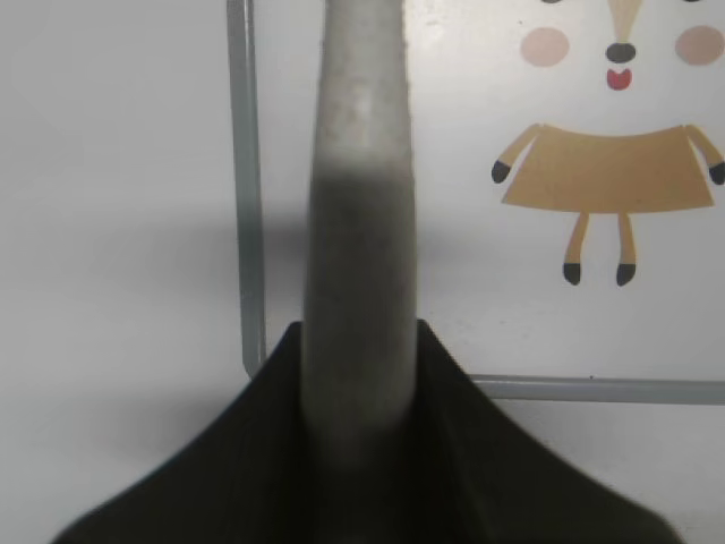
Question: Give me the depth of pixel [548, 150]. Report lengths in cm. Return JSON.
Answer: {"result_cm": 16.8}

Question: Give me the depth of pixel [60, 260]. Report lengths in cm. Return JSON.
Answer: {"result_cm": 19.5}

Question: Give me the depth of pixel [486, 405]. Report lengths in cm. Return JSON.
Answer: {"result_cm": 8.5}

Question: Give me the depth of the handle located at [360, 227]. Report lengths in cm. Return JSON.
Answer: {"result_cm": 8.8}

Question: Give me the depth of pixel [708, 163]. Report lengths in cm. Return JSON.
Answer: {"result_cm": 16.4}

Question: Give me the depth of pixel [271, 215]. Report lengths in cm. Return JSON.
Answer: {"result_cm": 18.1}

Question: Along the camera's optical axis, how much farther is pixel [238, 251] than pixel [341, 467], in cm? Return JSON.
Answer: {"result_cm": 9.5}

